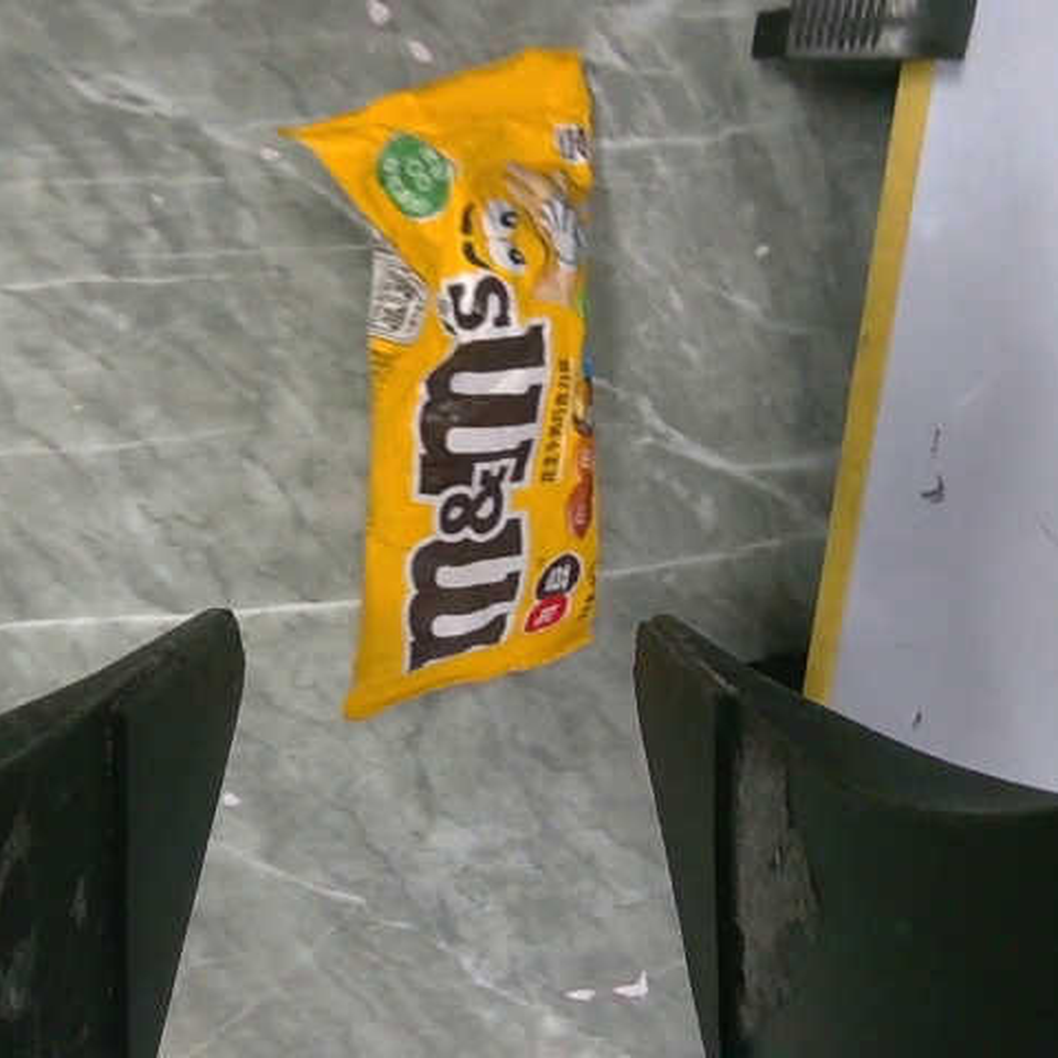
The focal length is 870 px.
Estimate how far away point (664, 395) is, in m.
0.203
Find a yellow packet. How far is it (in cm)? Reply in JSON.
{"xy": [466, 166], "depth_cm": 16.0}
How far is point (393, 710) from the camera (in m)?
0.213
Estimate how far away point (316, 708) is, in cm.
21.0
